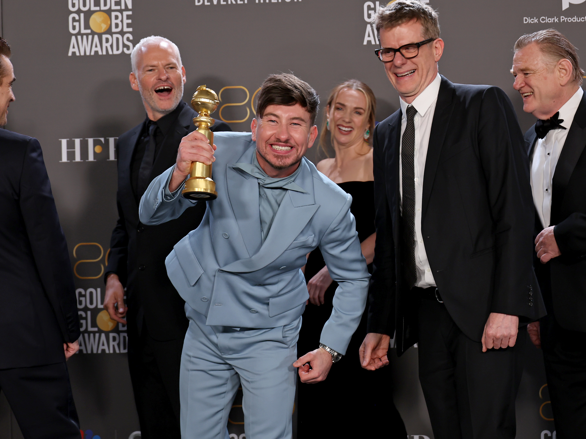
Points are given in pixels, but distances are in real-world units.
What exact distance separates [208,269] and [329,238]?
1.80ft

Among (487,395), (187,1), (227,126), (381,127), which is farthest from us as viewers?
(187,1)

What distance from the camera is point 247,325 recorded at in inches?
87.3

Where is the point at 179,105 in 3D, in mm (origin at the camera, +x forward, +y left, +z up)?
(3330, 710, 711)

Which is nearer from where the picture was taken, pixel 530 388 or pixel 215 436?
pixel 215 436

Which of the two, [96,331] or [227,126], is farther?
[96,331]

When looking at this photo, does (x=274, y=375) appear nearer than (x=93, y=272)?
Yes

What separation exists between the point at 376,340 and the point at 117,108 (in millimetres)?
2687

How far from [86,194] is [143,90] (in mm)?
1126

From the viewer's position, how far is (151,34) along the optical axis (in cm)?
397

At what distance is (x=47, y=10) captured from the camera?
13.3 ft

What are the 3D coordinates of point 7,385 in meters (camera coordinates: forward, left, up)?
(2.33, 1.25, -0.73)

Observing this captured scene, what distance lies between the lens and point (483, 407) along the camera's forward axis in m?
2.14

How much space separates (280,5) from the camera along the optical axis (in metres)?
3.89

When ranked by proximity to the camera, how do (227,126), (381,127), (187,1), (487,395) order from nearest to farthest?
(487,395) < (381,127) < (227,126) < (187,1)

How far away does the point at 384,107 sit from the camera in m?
3.85

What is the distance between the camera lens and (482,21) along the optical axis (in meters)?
3.77

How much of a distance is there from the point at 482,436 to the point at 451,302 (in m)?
0.54

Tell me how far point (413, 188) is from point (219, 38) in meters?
2.24

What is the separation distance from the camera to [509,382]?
2.17 meters

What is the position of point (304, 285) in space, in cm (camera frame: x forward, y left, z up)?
(248, -6, -31)

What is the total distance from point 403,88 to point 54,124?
288 cm

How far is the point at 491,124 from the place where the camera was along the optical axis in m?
2.17
